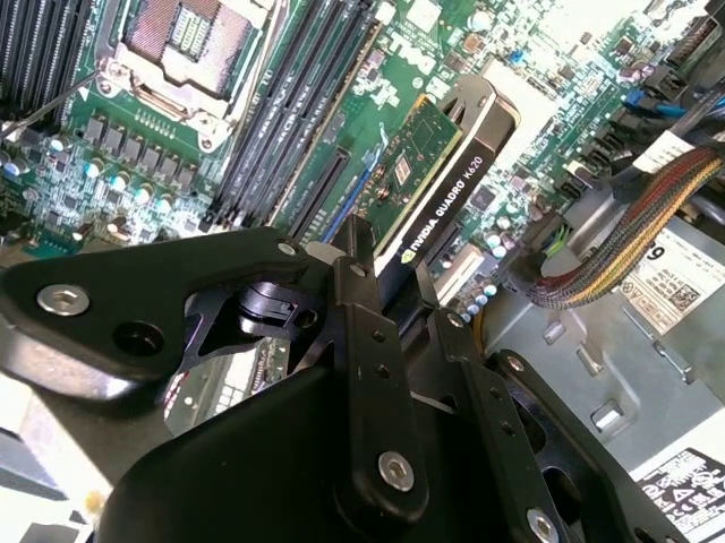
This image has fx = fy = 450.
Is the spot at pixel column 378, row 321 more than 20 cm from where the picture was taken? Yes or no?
No.
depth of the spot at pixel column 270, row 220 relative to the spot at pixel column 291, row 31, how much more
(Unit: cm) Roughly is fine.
About 5 cm.
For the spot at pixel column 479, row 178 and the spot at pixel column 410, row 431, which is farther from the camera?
The spot at pixel column 479, row 178.
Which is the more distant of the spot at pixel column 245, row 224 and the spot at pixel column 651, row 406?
The spot at pixel column 245, row 224.
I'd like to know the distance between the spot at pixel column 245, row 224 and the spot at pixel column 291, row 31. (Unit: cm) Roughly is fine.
About 11 cm.
